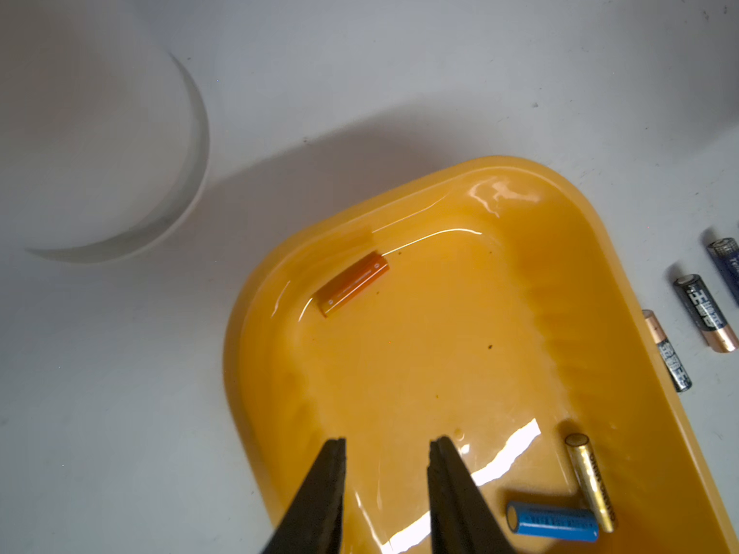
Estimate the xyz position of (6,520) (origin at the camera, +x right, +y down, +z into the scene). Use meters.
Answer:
(-0.180, 0.113, 0.177)

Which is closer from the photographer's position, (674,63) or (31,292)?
(31,292)

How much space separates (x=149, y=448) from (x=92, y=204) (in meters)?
0.12

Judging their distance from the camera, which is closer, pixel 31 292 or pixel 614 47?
pixel 31 292

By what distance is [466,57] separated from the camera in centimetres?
20.0

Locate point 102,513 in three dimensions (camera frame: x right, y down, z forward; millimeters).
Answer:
(-136, 113, 179)

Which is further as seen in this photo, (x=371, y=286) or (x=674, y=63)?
(x=674, y=63)

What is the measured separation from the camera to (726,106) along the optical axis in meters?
0.21

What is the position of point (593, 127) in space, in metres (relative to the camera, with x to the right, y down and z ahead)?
(0.148, -0.092, 0.202)

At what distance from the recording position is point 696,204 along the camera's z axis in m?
0.20

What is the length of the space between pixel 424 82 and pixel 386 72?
0.02 m

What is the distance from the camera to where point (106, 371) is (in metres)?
0.18

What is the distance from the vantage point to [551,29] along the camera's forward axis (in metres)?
0.20

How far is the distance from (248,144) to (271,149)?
0.01 m

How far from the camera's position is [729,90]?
0.21 metres

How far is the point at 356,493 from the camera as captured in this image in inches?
7.18

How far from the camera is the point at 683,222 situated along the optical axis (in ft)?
0.66

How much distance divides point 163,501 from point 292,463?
0.09 meters

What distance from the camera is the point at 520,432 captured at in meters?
0.19

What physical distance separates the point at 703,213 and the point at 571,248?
0.15 meters

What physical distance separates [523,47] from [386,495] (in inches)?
10.67
